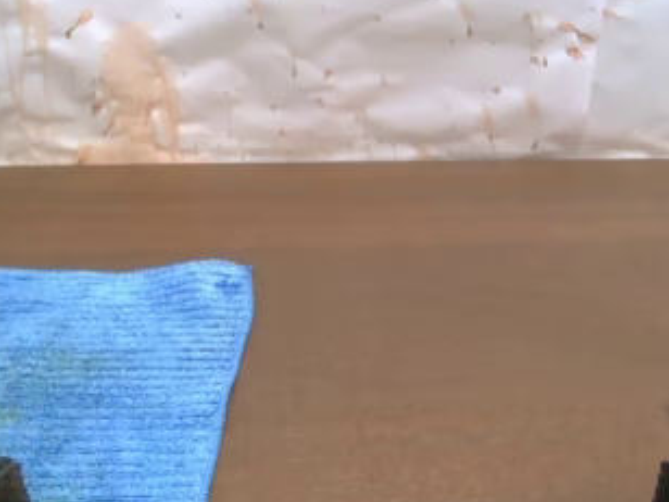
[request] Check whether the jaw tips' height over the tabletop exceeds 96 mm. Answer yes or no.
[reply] Yes
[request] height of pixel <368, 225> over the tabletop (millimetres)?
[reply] Pixel <368, 225> is 0 mm above the tabletop.
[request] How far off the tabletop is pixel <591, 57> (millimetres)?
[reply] Relative to the tabletop, the height of pixel <591, 57> is 90 mm.
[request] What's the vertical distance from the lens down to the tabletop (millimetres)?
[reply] The camera is 251 mm above the tabletop.
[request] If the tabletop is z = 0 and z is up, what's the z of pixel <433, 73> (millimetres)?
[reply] Pixel <433, 73> is 75 mm above the tabletop.
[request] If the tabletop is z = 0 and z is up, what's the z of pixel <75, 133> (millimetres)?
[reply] Relative to the tabletop, the height of pixel <75, 133> is 24 mm.
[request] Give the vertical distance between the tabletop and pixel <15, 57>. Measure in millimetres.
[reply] Relative to the tabletop, the height of pixel <15, 57> is 89 mm.
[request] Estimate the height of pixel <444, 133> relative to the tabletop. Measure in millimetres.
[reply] Pixel <444, 133> is 22 mm above the tabletop.
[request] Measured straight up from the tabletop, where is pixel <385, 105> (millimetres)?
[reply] Pixel <385, 105> is 47 mm above the tabletop.
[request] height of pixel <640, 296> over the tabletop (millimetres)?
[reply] Measured up from the tabletop, pixel <640, 296> is at 0 mm.
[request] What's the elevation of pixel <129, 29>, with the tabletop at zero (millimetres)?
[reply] Pixel <129, 29> is 110 mm above the tabletop.
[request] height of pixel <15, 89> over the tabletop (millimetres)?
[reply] Measured up from the tabletop, pixel <15, 89> is at 63 mm.
